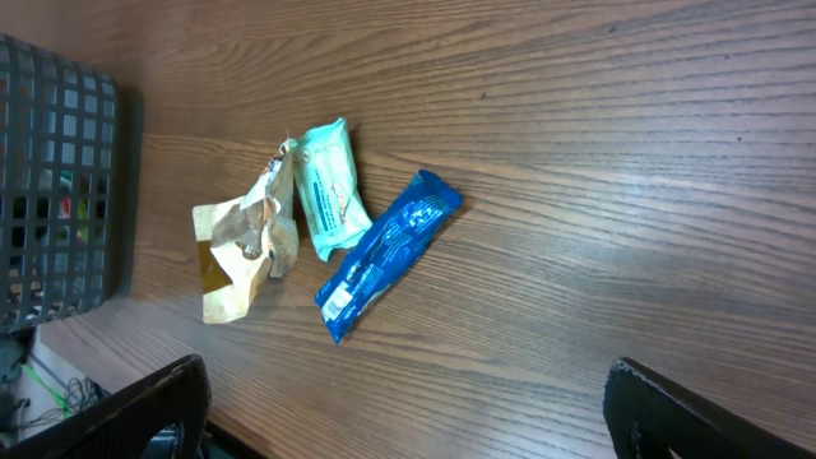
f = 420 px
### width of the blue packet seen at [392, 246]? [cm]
4.7

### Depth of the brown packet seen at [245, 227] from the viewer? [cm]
41.7

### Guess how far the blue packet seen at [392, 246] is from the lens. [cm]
35.4

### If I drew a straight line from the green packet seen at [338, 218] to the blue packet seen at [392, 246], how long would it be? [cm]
7.5

